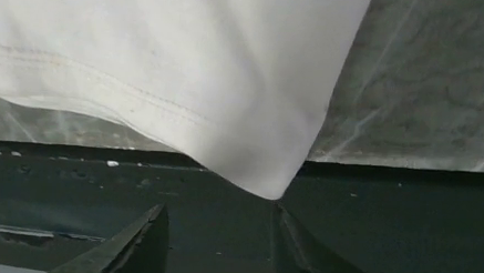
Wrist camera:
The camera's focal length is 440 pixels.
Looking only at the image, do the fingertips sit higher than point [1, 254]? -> yes
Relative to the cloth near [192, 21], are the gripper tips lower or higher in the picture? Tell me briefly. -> In the picture, the gripper tips appear lower than the cloth near [192, 21].
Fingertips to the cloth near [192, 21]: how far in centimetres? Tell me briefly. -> roughly 6.4 centimeters
